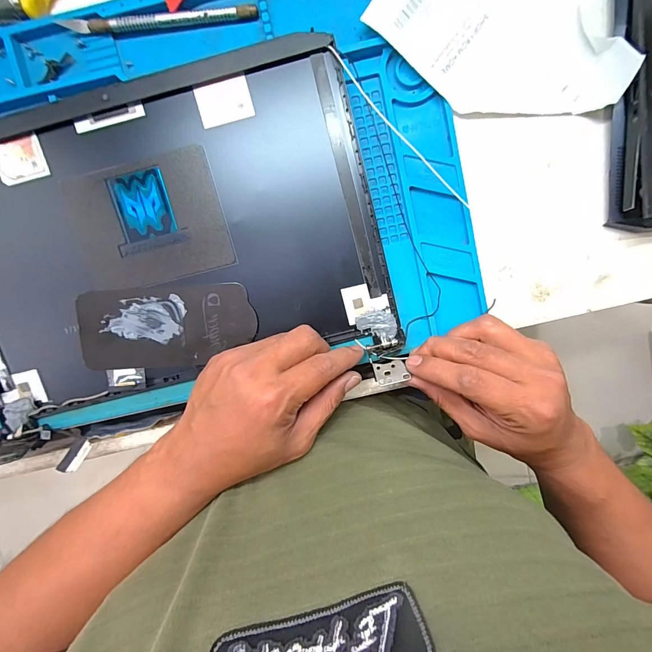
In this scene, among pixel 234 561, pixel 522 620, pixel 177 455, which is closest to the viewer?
pixel 522 620

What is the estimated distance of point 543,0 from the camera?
249 mm

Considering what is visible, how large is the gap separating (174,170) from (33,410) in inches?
9.74

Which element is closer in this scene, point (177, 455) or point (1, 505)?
point (177, 455)

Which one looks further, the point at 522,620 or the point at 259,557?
the point at 259,557

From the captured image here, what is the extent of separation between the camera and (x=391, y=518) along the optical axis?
0.200 m

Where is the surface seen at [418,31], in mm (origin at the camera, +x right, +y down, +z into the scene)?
(71, -226, 244)

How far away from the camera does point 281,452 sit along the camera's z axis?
0.227 metres

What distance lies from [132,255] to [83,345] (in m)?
0.092

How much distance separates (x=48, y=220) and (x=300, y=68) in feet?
0.791

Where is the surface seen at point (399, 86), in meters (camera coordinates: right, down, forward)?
(0.060, -0.193, 0.259)

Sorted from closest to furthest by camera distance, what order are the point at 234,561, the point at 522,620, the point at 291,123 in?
1. the point at 522,620
2. the point at 234,561
3. the point at 291,123

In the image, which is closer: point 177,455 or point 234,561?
point 234,561

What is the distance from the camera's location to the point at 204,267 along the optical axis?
0.909ft

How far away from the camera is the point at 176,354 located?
0.940 ft

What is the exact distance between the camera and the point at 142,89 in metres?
0.255

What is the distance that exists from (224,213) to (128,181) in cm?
7.9

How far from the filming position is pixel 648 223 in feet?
0.827

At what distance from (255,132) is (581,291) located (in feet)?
0.995

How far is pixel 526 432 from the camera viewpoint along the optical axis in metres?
0.217

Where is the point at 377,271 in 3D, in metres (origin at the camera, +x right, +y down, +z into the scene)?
(0.044, -0.046, 0.273)

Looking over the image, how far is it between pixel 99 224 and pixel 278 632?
0.303m

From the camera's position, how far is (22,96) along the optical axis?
0.268 m
